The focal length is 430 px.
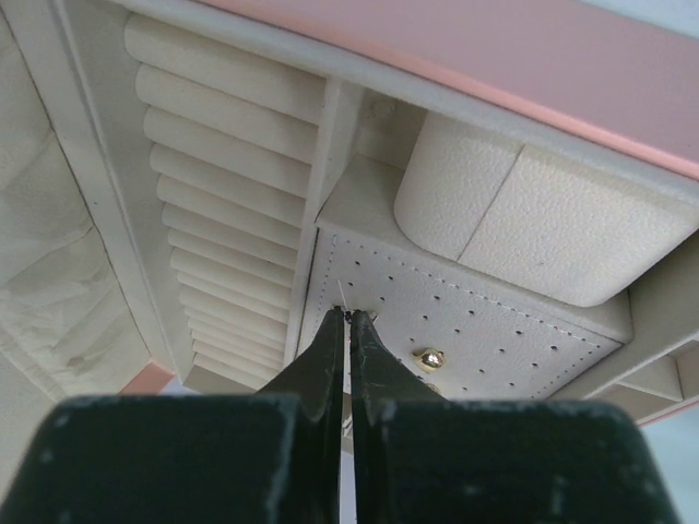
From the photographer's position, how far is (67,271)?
15.8 cm

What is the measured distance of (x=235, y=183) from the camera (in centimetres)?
14.0

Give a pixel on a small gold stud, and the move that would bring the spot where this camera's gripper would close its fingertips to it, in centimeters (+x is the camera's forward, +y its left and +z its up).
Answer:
[429, 358], offset (1.2, -3.1, -1.8)

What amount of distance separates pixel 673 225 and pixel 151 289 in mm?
184

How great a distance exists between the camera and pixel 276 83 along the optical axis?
0.355 feet

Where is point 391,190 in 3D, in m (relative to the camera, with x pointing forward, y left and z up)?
(0.139, -0.012, 0.024)

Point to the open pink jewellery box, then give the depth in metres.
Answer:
(524,55), 0.094 metres

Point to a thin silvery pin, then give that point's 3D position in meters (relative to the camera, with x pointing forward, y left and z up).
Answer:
[341,292], at (0.155, 0.004, -0.010)

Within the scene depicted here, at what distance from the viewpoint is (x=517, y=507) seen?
30mm

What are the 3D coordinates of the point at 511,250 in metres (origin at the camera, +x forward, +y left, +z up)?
(0.112, -0.042, 0.004)

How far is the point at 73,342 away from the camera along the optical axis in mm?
182

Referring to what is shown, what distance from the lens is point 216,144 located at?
0.131 meters

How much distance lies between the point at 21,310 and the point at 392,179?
138 millimetres

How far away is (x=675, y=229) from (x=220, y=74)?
0.117m

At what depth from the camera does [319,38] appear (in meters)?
0.086

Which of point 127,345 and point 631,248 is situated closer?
point 631,248

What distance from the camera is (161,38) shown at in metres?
0.109

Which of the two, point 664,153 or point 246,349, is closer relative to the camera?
point 664,153

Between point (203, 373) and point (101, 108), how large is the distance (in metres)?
0.183
